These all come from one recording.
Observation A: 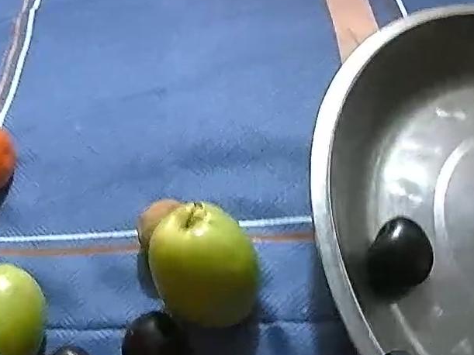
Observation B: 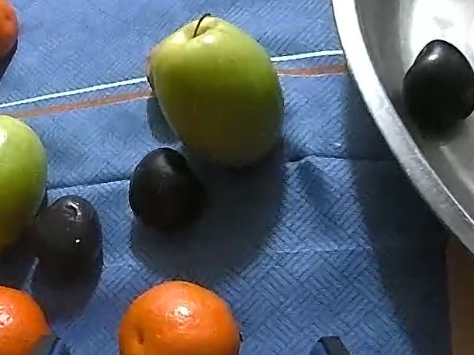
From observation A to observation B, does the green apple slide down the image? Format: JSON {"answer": "no"}
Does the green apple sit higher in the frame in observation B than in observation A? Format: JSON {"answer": "yes"}
